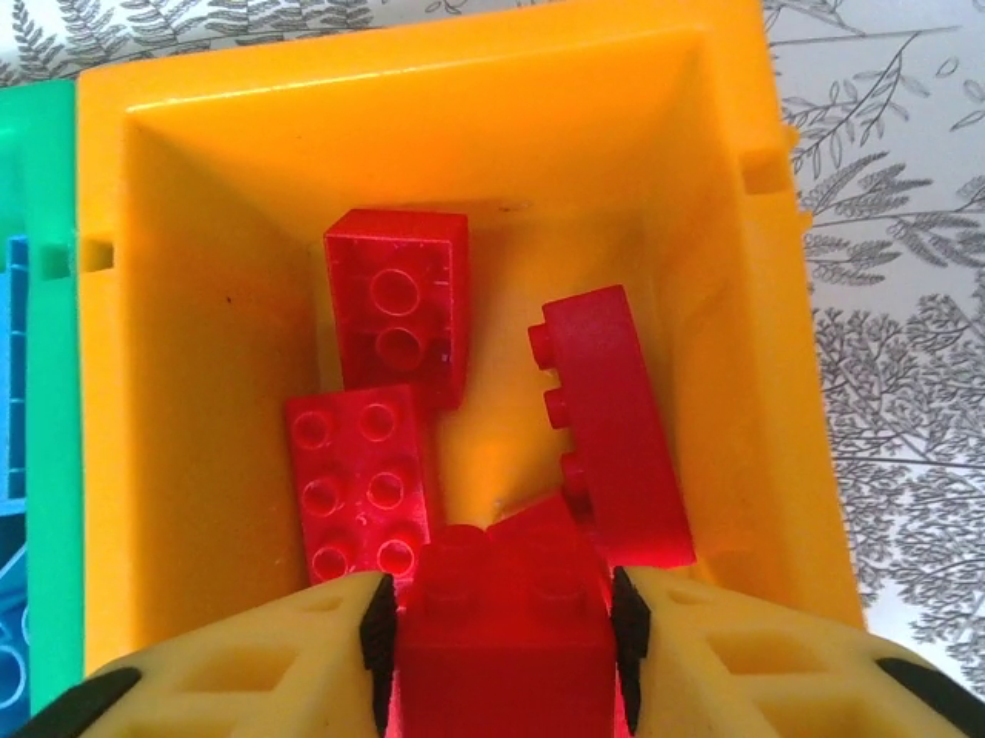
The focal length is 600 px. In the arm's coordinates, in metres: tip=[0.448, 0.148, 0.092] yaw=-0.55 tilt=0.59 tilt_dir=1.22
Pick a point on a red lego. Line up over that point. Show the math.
Red lego: pixel (397, 262)
Where the gripper would land: (504, 597)
Gap right in the image ≈ -0.029 m
Gap up in the image ≈ 0.069 m
Image right, in the arm's axes = (cos(yaw), sin(yaw)) = (cos(-0.55), sin(-0.55)) = (0.853, -0.523)
Image up, in the arm's axes = (-sin(yaw), cos(yaw)) = (0.523, 0.853)
Move = gap right × image right + gap up × image up = -0.029 × (0.853, -0.523) + 0.069 × (0.523, 0.853) = (0.011, 0.074) m
New position = tip + move = (0.448, 0.148) + (0.011, 0.074) = (0.459, 0.222) m
Length of the move = √(0.011² + 0.074²) = 0.075 m
Lined up before the move (within 0.02 m)? 0.075 ≥ 0.02, so no
